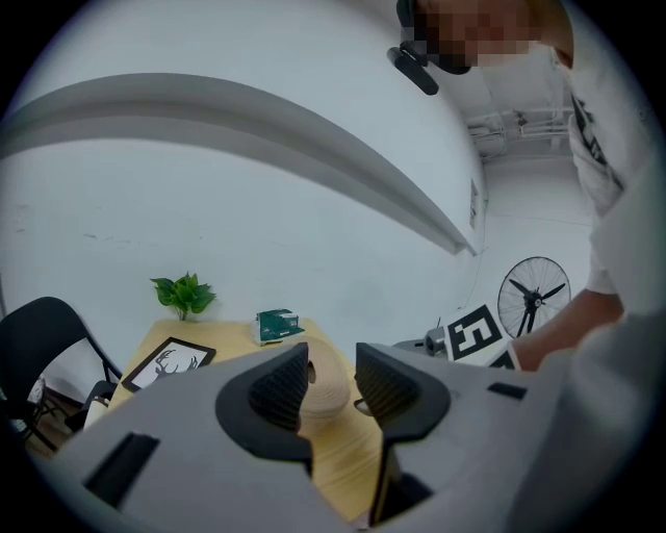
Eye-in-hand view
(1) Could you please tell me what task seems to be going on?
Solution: Reaching for the beige roll on the table
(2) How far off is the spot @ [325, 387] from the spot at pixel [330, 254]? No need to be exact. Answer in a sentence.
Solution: The distance is about 0.53 m.
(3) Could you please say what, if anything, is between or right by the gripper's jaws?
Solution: A beige, round, roll-like object
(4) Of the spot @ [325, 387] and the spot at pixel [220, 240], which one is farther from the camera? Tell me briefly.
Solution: The spot at pixel [220, 240], by depth.
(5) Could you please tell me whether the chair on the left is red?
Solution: No, it's black.
